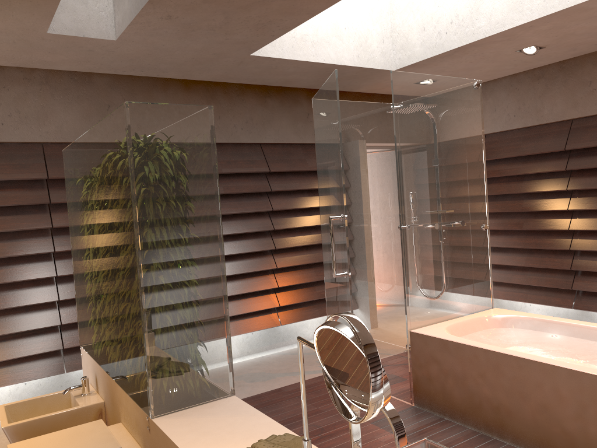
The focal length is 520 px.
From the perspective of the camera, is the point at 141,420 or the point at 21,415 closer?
the point at 141,420

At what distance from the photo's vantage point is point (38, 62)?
3.63m

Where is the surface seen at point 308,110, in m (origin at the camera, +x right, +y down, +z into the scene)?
(0.11, -1.18, 5.37)

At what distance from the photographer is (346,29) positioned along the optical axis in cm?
430

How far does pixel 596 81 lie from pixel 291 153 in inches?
113

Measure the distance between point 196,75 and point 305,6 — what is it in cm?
161

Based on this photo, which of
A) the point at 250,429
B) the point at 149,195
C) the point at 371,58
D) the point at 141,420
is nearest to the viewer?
the point at 250,429

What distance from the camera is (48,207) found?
413 centimetres

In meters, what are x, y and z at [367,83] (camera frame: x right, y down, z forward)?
(0.67, -1.37, 5.04)

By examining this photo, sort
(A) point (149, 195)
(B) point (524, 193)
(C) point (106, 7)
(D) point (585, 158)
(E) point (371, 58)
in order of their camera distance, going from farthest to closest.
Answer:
(B) point (524, 193)
(D) point (585, 158)
(E) point (371, 58)
(C) point (106, 7)
(A) point (149, 195)

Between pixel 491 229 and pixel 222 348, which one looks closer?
pixel 222 348

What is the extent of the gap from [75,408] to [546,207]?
4479 mm

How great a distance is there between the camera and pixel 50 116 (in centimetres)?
404

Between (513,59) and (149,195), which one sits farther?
(513,59)

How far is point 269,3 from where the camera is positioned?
2856mm

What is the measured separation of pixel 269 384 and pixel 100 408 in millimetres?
1594

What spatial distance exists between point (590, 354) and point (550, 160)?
8.76 ft

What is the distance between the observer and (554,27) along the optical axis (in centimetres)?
367

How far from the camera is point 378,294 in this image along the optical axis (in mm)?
4442

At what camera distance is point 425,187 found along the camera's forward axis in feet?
11.5

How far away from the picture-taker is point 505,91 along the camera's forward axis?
17.8ft

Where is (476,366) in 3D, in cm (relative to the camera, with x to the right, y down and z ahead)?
(102, 82, 297)

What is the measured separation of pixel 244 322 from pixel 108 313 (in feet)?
8.42
